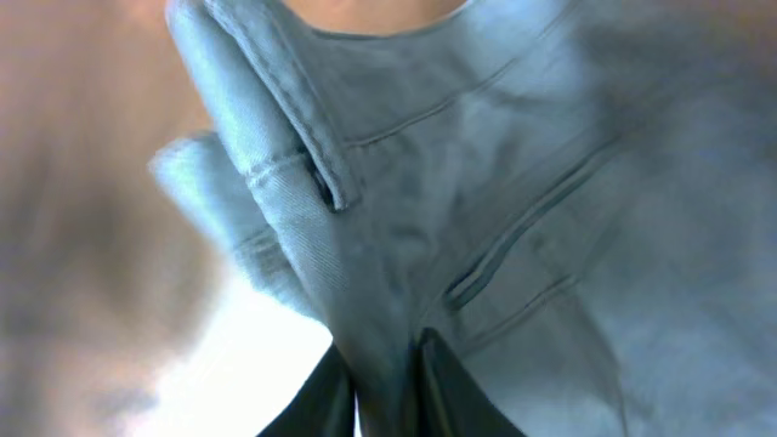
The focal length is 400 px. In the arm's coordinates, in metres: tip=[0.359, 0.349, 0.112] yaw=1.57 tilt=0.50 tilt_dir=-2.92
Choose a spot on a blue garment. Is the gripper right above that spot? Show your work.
Blue garment: pixel (487, 176)
Going straight down, the gripper lands at: (411, 294)
Gap right in the image ≈ 0.038 m
Gap up in the image ≈ 0.062 m
Image right, in the arm's axes = (cos(yaw), sin(yaw)) = (cos(1.57), sin(1.57)) = (0.001, 1.000)
Image up, in the arm's axes = (-sin(yaw), cos(yaw)) = (-1.000, 0.001)
Move = gap right × image right + gap up × image up = 0.038 × (0.001, 1.000) + 0.062 × (-1.000, 0.001) = (-0.062, 0.038) m
Goal = tip + move = (0.359, 0.349) + (-0.062, 0.038) = (0.297, 0.387) m
Length of the move = √((-0.062)² + 0.038²) = 0.073 m
Lined up (within 0.02 m)? 0.073 ≥ 0.02, so no
